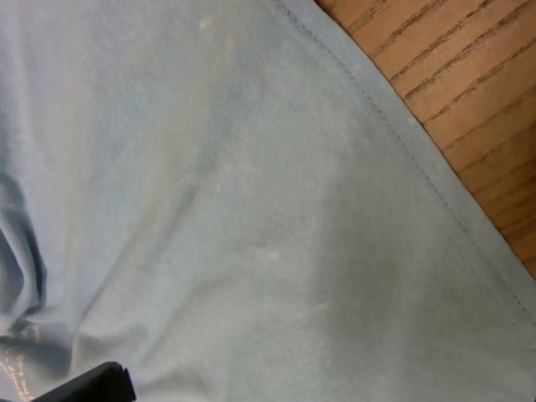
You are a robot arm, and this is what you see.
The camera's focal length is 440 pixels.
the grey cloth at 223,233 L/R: left
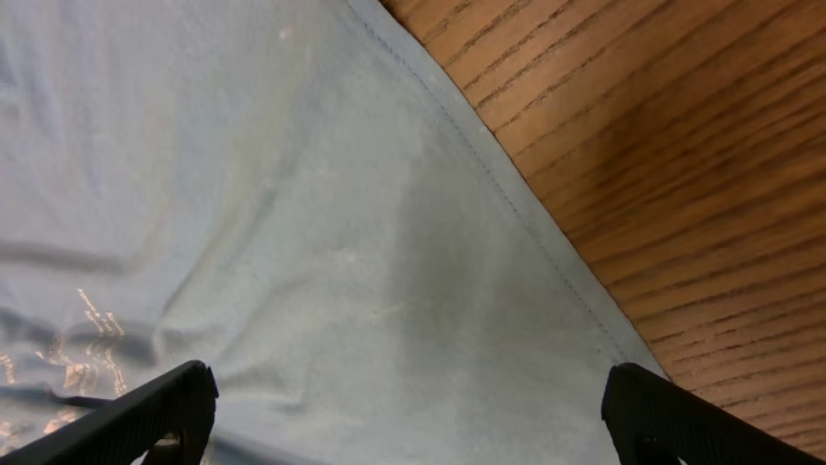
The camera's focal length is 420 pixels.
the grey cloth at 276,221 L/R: left
